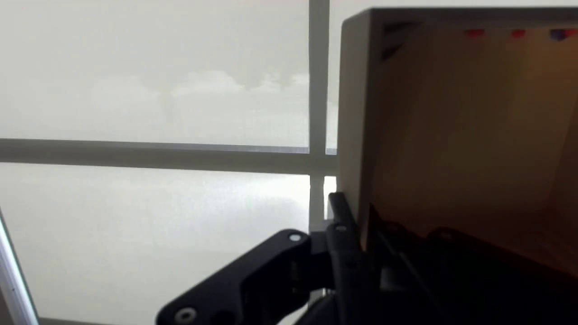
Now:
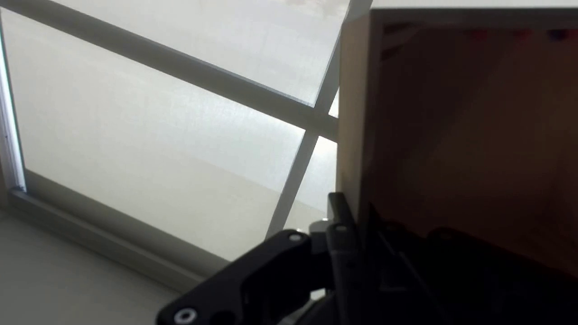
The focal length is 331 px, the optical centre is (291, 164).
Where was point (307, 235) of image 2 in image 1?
on the gripper
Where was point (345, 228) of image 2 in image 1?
on the gripper
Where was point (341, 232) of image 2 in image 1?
on the gripper
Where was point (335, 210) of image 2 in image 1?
on the gripper
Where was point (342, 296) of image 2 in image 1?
on the gripper
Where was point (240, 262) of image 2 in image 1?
on the gripper
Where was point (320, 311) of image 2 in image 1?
on the gripper
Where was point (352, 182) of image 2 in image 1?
on the gripper
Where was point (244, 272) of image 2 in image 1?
on the gripper
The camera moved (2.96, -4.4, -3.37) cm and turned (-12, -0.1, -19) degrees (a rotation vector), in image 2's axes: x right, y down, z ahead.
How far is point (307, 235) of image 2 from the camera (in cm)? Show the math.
Same point in image 1: it moves with the camera, so can't triangulate
Depth ≈ 11.8 cm
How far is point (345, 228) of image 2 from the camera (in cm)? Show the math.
Same point in image 1: it moves with the camera, so can't triangulate
Depth ≈ 12.5 cm
